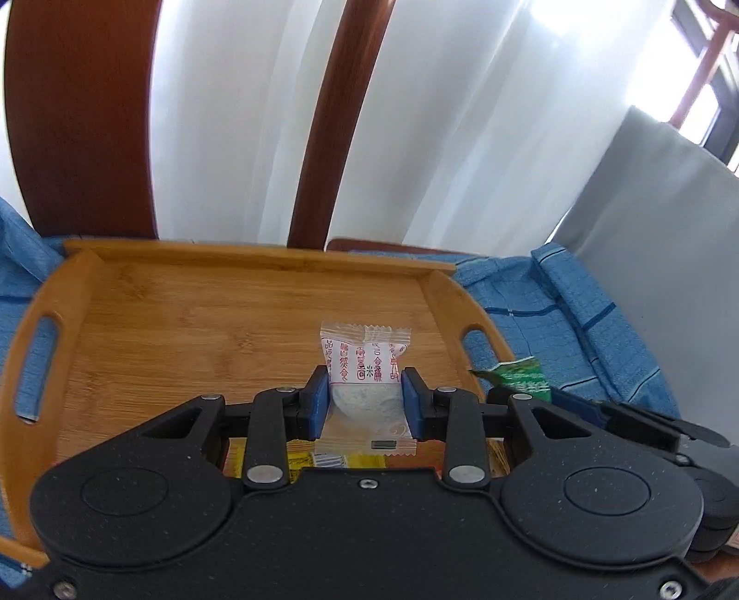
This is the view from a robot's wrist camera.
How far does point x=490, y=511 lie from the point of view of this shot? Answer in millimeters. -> Close to 50 millimeters.
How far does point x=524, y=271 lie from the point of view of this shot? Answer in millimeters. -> Close to 409 millimeters.
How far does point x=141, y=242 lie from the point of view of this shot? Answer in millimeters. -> Close to 238 millimeters.
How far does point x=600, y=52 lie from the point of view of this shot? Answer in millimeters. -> Close to 265 millimeters.
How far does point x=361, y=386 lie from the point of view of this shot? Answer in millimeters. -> Close to 145 millimeters.
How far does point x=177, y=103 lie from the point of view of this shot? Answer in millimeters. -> Close to 222 millimeters.
